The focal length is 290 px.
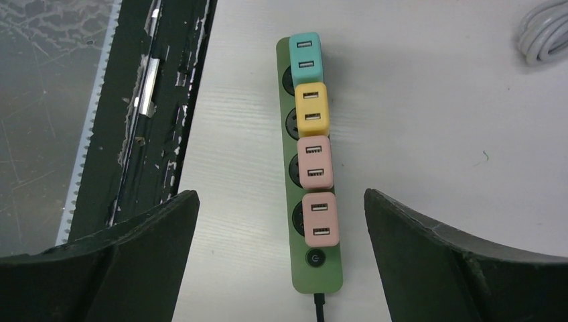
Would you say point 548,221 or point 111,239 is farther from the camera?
point 548,221

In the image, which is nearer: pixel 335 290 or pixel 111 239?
pixel 111 239

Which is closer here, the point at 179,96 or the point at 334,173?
the point at 334,173

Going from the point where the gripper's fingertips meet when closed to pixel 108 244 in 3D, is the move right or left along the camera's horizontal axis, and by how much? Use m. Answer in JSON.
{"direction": "left", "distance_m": 0.046}

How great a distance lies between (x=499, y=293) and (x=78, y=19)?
480 millimetres

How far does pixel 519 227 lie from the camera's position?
0.265 metres

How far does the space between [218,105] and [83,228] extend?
0.672 ft

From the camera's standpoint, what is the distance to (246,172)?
30.9 centimetres

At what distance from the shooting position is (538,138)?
273 millimetres

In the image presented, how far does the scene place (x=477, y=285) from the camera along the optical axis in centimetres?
6.3

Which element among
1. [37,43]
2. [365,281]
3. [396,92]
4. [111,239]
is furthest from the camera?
[37,43]

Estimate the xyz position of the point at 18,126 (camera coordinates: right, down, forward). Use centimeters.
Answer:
(-32.7, -4.4, 35.6)

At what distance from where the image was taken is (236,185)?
0.309 metres

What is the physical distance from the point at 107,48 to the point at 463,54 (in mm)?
406

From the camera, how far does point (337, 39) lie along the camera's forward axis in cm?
31.6

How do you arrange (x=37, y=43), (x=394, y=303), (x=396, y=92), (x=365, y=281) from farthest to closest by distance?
(x=37, y=43), (x=396, y=92), (x=365, y=281), (x=394, y=303)

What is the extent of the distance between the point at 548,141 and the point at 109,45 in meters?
0.487

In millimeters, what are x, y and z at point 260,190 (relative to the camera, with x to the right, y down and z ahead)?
(-23, 30, 304)

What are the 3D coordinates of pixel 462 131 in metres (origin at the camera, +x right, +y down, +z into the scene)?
(0.178, -0.030, 0.284)

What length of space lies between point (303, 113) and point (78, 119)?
28.7 centimetres

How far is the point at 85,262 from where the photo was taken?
6.5 cm

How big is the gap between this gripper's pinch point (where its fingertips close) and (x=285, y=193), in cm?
15.1

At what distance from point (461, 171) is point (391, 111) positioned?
0.289ft

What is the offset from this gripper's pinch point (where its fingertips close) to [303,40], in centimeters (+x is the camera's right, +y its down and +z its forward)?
(1.9, -11.7, 9.0)

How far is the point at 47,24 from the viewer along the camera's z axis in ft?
1.221

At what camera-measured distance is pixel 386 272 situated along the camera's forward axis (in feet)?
0.385

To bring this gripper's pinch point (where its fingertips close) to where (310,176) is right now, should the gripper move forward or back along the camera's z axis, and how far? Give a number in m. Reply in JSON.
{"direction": "forward", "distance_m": 0.073}
